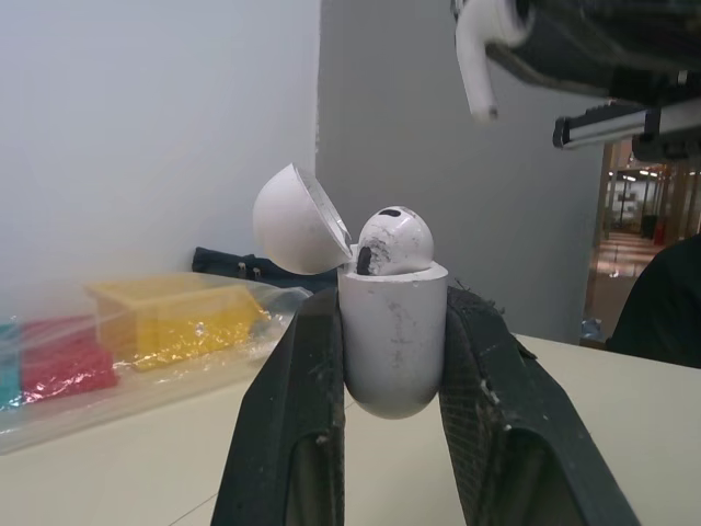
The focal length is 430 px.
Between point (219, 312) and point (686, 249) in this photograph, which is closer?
point (219, 312)

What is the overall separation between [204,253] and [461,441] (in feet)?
2.183

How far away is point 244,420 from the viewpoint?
0.062 meters

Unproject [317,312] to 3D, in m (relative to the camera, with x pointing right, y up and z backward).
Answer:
(-0.006, -0.009, -0.081)

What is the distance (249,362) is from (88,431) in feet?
0.566

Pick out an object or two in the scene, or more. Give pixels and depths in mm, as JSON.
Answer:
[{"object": "case lid", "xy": [298, 219], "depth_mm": 80}, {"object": "white earbud case", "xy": [392, 334], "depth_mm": 75}]

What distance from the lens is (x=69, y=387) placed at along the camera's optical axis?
377 millimetres

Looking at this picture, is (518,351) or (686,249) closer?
(518,351)

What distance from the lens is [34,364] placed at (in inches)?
15.07

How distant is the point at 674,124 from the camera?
0.135 metres

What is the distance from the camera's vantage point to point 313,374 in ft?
0.214

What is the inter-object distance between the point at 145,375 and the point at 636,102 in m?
0.438

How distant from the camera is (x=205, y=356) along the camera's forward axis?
1.533ft

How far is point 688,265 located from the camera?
30.98 inches

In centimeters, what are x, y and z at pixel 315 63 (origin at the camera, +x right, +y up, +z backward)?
(-7.3, 42.9, -89.9)

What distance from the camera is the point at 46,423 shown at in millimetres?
334

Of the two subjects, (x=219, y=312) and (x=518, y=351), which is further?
(x=219, y=312)

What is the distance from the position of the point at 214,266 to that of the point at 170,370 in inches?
9.48
